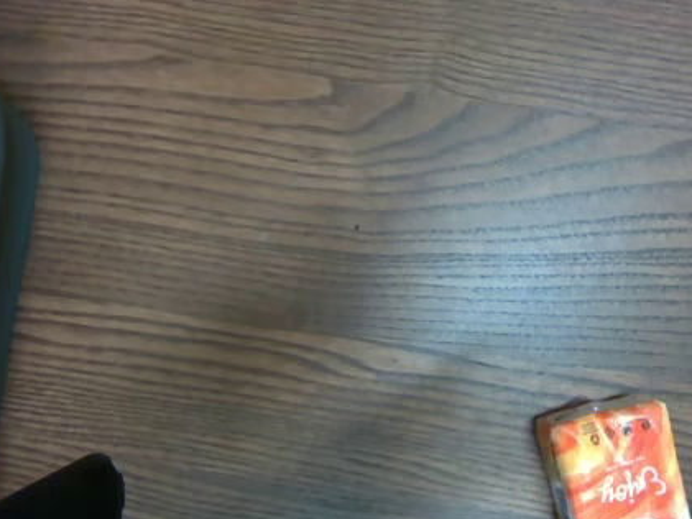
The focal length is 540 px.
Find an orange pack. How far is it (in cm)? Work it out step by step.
Location: (605, 440)
Endpoints: (557, 507), (681, 481)
Size in the image = sqrt((681 - 557)^2 + (507 - 481)^2) = 127 px
Physical size ≈ 5.2 cm
Distance from the camera = focal length * physical size / size in the image = 540 * 5.2 / 127 = 22.1 cm
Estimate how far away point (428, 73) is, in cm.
25.5
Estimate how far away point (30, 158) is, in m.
0.247
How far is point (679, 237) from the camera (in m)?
0.255
